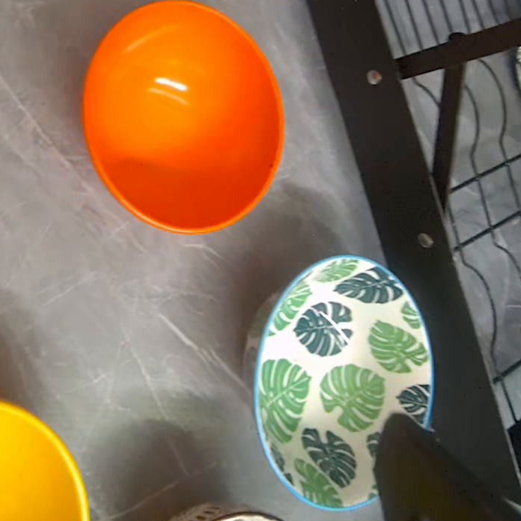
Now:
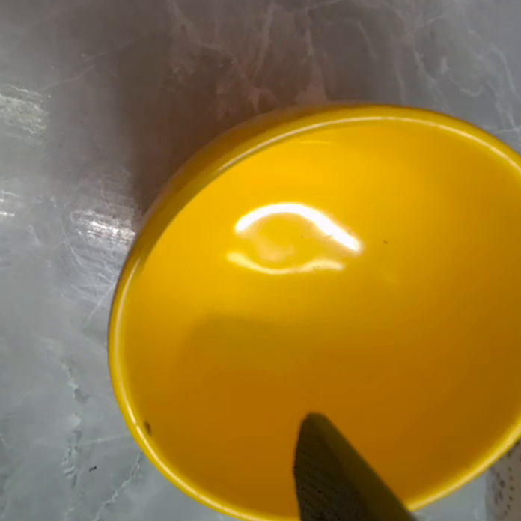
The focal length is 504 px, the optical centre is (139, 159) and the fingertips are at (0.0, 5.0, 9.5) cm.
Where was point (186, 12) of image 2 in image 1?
out of view
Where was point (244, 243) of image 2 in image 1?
out of view
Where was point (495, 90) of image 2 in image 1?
[77, 360]
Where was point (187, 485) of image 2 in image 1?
out of view
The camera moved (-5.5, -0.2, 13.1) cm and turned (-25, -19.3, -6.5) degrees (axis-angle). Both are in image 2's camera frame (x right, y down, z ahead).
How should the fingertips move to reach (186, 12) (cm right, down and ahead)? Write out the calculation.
Same point in image 1: out of view, so can't triangulate
Estimated depth ≈ 15.3 cm
Right of the camera ≈ 1.4 cm
Down from the camera ≈ -4.2 cm
From the fingertips = (right, down, depth) − fingertips = (1.4, -4.2, 15.3) − (0.0, 5.0, 9.5) = (1.4, -9.2, 5.8) cm
Between the fingers? no
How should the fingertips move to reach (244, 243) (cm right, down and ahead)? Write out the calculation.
Same point in image 1: out of view, so can't triangulate
Estimated depth ≈ 16.3 cm
Right of the camera = (x − centre x) × depth ÷ focal length = (244 − 139) × 16.3 ÷ 504 = 3.4 cm
Down from the camera = (y − centre y) × depth ÷ focal length = (243 − 159) × 16.3 ÷ 504 = 2.7 cm
From the fingertips = (right, down, depth) − fingertips = (3.4, 2.7, 16.3) − (0.0, 5.0, 9.5) = (3.4, -2.3, 6.8) cm
Between the fingers? no
